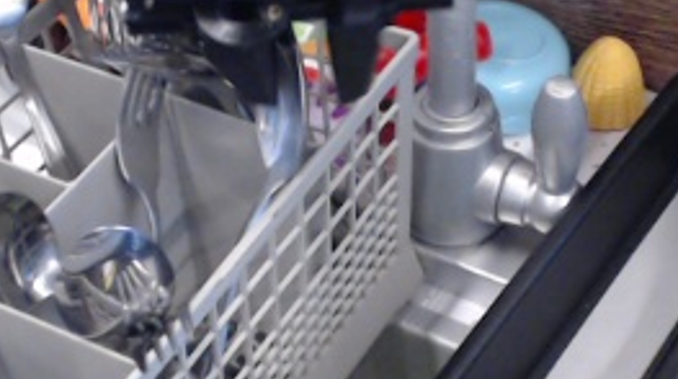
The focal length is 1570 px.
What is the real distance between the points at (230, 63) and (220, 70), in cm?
0.6
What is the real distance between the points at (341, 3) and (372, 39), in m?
0.01
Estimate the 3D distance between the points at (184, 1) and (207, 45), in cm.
1.5
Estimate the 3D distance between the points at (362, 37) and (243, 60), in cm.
4.4
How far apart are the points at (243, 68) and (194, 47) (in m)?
0.02
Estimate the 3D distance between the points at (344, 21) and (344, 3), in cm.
0.5
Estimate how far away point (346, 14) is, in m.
0.47
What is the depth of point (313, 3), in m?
0.47
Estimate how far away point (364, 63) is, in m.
0.49
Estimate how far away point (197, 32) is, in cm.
46.6
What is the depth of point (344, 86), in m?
0.50
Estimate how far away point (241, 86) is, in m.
0.49
